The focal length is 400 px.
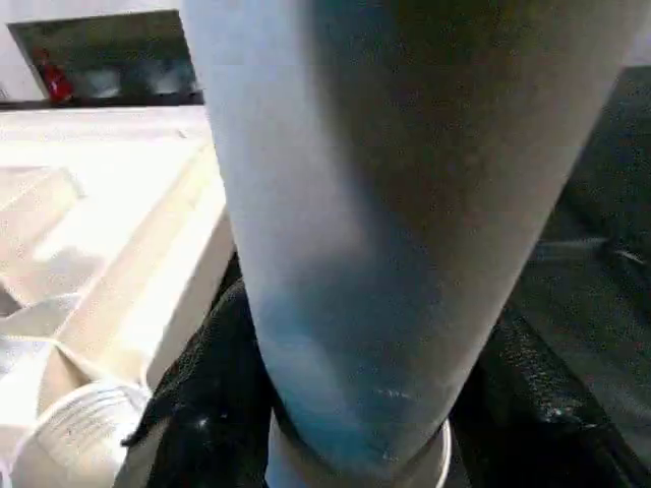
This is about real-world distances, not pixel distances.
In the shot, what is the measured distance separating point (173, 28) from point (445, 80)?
761 mm

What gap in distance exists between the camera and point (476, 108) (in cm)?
3.8

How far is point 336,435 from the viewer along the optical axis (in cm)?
7.7

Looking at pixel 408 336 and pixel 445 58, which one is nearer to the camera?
pixel 445 58

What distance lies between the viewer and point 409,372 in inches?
2.51

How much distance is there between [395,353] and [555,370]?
0.031m

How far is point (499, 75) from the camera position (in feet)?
0.119

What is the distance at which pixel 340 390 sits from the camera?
0.222ft

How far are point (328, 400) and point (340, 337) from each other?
17 mm

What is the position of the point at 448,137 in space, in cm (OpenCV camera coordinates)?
(1.3, -1.1, 4.0)

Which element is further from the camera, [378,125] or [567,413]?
[567,413]

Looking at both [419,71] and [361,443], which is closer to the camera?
[419,71]

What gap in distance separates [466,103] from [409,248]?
0.057 ft

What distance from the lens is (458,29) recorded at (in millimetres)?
34

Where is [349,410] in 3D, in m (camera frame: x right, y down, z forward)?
(0.005, 0.029, 0.071)

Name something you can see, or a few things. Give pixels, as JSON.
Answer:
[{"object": "socket", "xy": [81, 437]}]

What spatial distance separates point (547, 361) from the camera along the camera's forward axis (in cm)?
7.0

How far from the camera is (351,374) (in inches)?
2.54
